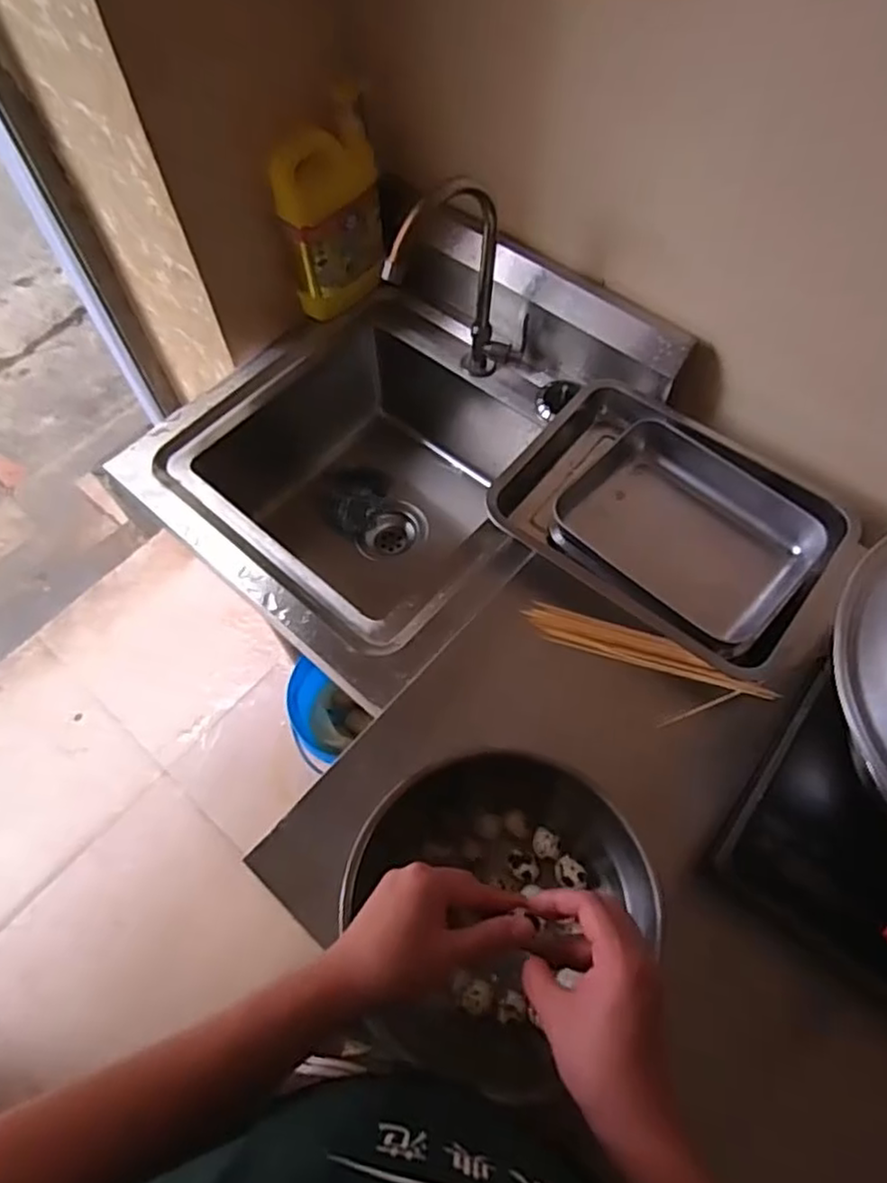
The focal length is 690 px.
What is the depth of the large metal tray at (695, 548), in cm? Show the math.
Endpoints: (527, 447), (830, 624)
Physical span ≈ 40.5 cm
Span in pixels = √((830 − 527)² + (624 − 447)²) = 351 px
Depth = focal length × physical span / span in pixels = 690 × 40.5 / 351 = 79.6 cm
